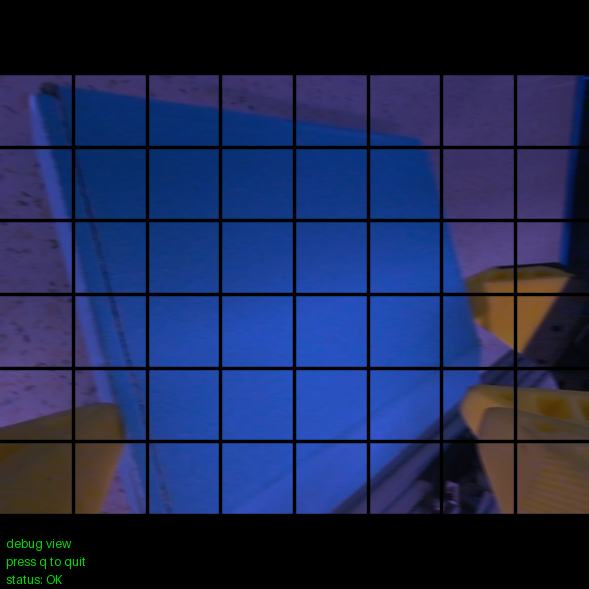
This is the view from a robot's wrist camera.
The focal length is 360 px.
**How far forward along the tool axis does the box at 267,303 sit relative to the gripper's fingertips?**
Around 4.2 cm to go.

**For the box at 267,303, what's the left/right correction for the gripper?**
1.1 cm left or so.

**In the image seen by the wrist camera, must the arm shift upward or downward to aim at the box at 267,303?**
Should be up.

